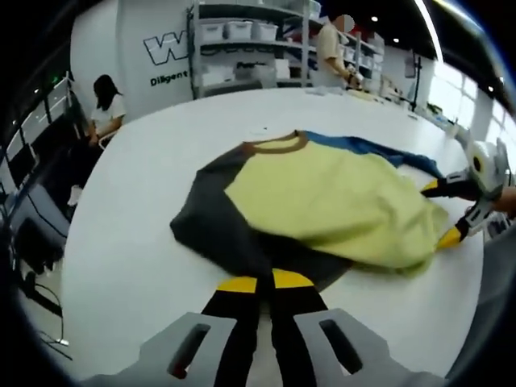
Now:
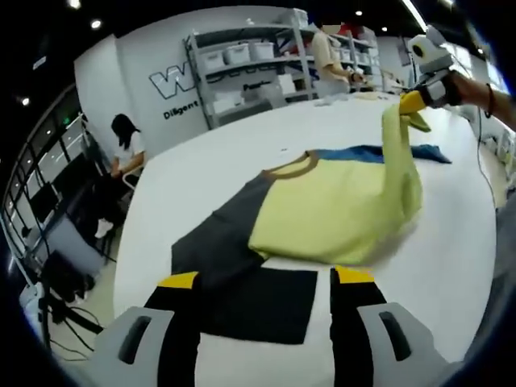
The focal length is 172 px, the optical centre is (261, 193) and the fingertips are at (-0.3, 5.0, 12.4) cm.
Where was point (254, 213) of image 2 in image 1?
[227, 183]
